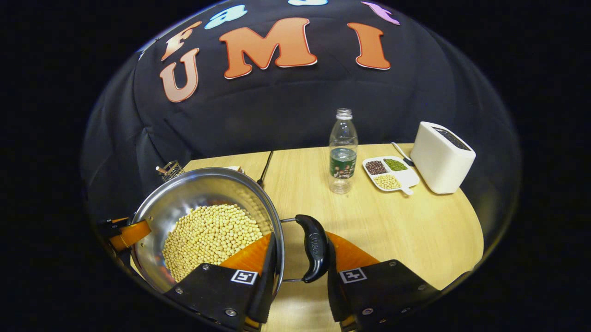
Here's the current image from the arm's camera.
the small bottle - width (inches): 2.2
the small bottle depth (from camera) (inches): 10.9
